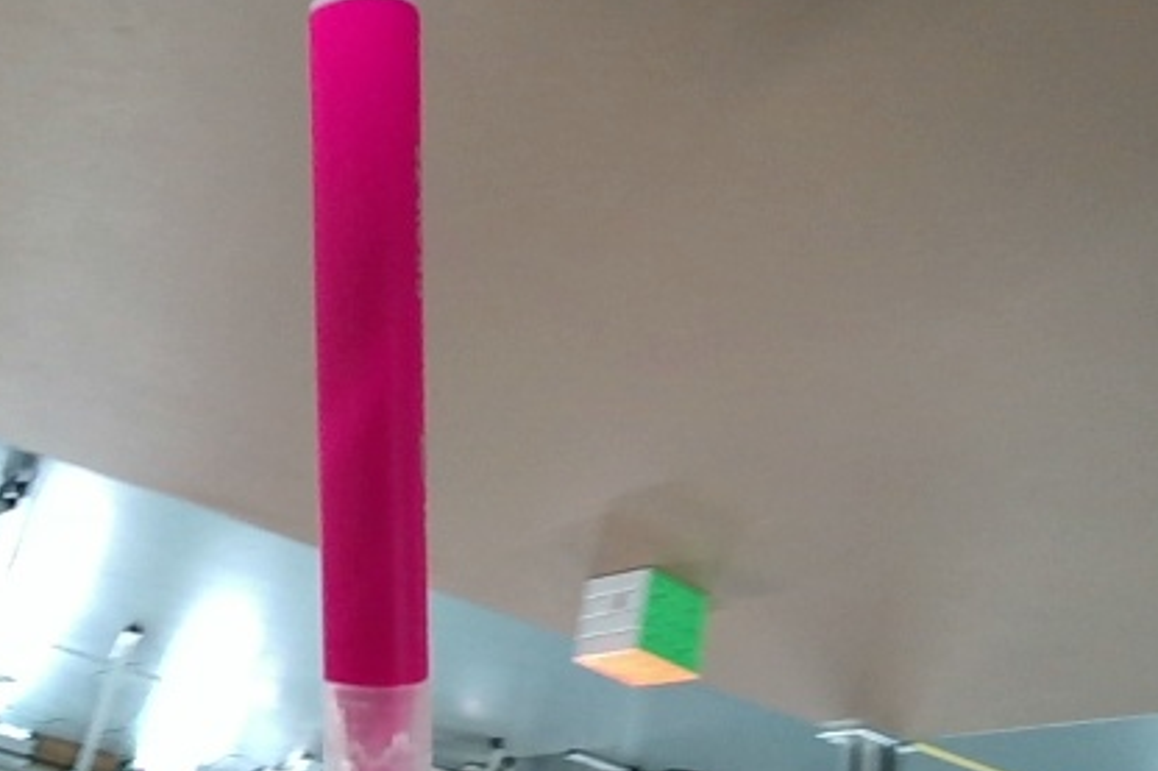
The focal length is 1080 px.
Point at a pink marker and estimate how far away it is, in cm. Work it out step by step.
Location: (360, 20)
Edge pixels: (322, 458), (423, 456)
Span in the image = √((423 − 322)² + (458 − 456)²) = 101 px
Real span ≈ 1.3 cm
Depth = focal length × real span ÷ span in the image = 1080 × 1.3 ÷ 101 = 13.9 cm
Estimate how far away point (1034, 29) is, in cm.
28.9
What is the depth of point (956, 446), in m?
0.49
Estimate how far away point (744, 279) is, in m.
0.41
